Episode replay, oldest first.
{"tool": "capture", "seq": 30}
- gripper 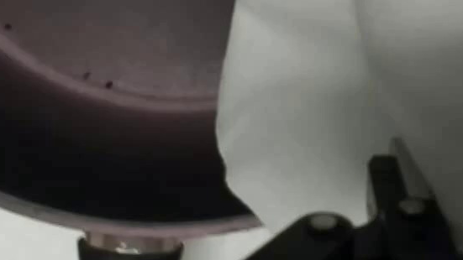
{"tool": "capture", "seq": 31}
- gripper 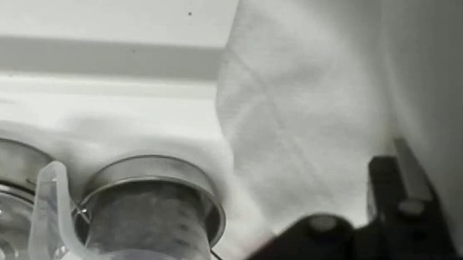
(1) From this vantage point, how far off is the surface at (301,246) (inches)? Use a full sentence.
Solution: In camera coordinates, the surface at (301,246) has a depth of 4.4 inches.
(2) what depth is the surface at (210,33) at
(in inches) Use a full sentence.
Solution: From the lens, the surface at (210,33) is about 13.4 inches away.
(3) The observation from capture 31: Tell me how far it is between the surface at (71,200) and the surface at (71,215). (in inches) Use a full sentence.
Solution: A string stretched from the surface at (71,200) to the surface at (71,215) would measure 0.4 inches.
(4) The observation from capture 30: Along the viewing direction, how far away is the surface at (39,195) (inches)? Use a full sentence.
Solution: The range from the camera to the surface at (39,195) is 10.0 inches.
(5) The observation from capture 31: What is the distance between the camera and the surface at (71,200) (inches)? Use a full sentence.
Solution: The image puts the surface at (71,200) at a depth of 16.3 inches.
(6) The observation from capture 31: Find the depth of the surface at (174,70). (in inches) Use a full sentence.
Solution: In camera coordinates, the surface at (174,70) has a depth of 13.6 inches.
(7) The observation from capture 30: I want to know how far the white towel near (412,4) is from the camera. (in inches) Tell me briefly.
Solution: The white towel near (412,4) sits 5.1 inches from the camera.
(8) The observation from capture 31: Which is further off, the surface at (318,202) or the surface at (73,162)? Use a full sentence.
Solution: Of the two, the surface at (318,202) and the surface at (73,162), the farther is the surface at (73,162).
